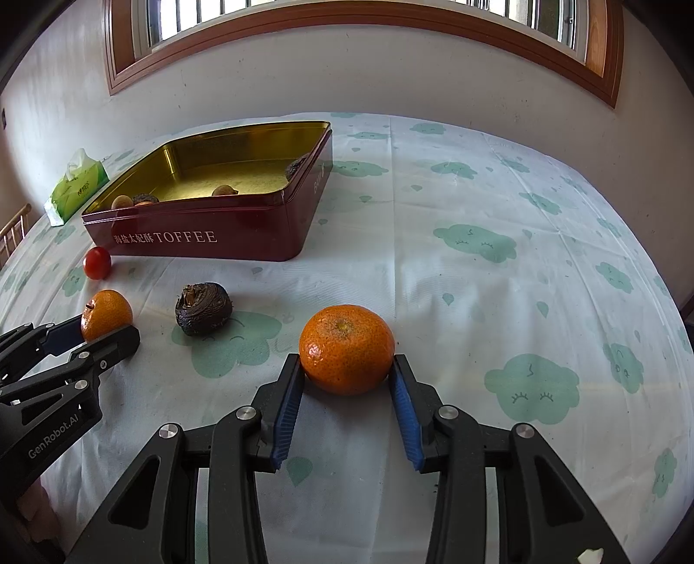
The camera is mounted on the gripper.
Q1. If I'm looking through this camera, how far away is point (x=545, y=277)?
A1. Approximately 0.171 m.

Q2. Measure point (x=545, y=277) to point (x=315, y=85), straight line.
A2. Straight line: 0.618 m.

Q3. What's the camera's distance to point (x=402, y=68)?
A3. 0.426 m from the camera.

